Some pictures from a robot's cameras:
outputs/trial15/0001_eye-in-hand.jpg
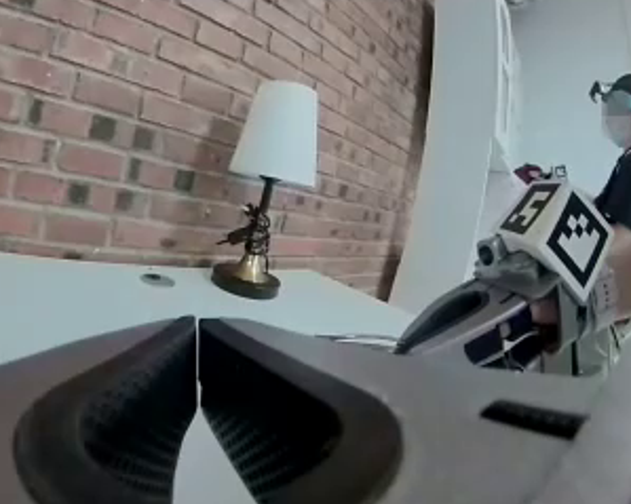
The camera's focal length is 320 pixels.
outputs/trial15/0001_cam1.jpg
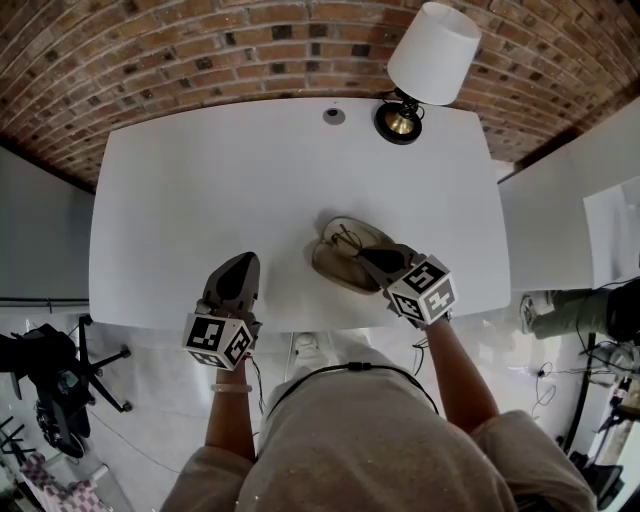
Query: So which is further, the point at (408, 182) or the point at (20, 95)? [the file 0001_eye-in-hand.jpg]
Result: The point at (408, 182)
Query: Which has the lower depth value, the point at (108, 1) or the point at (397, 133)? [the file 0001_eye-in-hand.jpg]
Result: The point at (108, 1)
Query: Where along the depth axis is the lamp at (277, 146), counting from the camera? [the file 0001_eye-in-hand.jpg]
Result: 19.8 inches
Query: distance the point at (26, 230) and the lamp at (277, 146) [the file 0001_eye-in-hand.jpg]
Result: 17.0 inches
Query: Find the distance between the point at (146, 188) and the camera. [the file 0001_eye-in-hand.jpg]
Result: 19.5 inches
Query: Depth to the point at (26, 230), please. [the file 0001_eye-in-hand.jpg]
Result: 13.9 inches
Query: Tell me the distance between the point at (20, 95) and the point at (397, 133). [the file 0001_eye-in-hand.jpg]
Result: 46.1 inches
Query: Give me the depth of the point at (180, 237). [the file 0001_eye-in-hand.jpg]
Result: 23.1 inches
